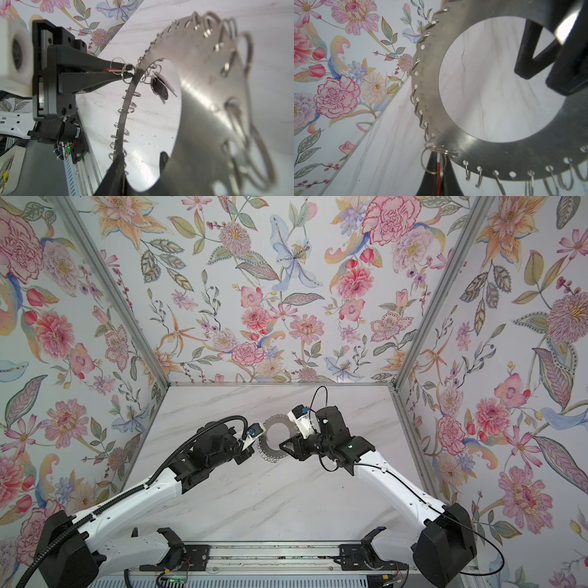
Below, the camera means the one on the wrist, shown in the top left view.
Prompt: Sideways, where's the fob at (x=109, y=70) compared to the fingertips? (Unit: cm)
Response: left 3.3 cm

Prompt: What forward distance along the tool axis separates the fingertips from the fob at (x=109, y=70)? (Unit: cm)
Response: 7.1 cm

